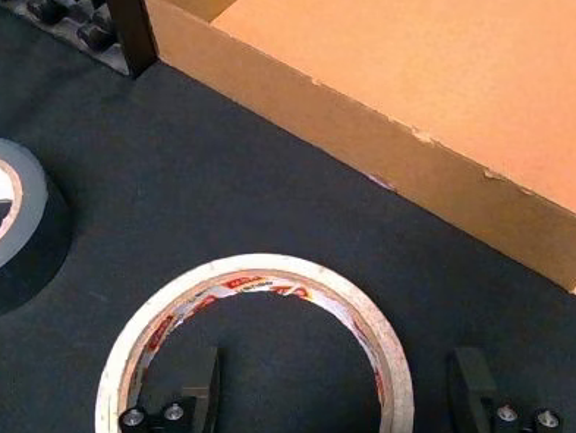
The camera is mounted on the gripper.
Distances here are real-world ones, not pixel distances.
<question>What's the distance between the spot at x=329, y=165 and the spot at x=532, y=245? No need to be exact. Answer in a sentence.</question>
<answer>The straight-line distance between the spot at x=329, y=165 and the spot at x=532, y=245 is 8 centimetres.</answer>
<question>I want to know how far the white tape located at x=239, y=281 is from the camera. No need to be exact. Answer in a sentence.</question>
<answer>The distance from the camera to the white tape located at x=239, y=281 is 20 centimetres.</answer>
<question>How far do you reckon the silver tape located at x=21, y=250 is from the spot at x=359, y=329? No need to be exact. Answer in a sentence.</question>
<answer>The straight-line distance between the silver tape located at x=21, y=250 and the spot at x=359, y=329 is 11 centimetres.</answer>
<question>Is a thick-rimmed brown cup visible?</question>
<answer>No.</answer>
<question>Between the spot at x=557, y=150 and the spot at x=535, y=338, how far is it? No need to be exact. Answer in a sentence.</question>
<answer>The 3D distance between the spot at x=535, y=338 and the spot at x=557, y=150 comes to 8 centimetres.</answer>
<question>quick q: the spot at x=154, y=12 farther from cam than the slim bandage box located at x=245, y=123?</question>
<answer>I can't see the slim bandage box here.</answer>
